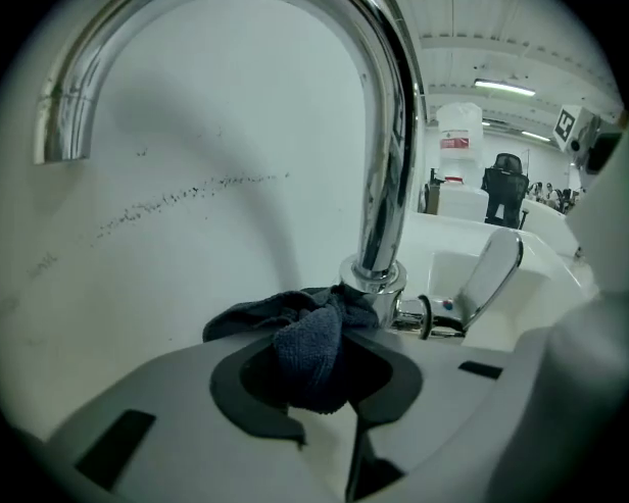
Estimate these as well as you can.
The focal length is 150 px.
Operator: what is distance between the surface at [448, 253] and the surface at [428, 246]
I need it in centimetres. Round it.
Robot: 6 cm
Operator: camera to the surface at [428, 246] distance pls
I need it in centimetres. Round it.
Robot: 36 cm
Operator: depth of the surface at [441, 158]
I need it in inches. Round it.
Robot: 26 in
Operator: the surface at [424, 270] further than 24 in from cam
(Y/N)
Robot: N
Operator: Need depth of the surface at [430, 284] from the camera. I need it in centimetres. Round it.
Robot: 32 cm
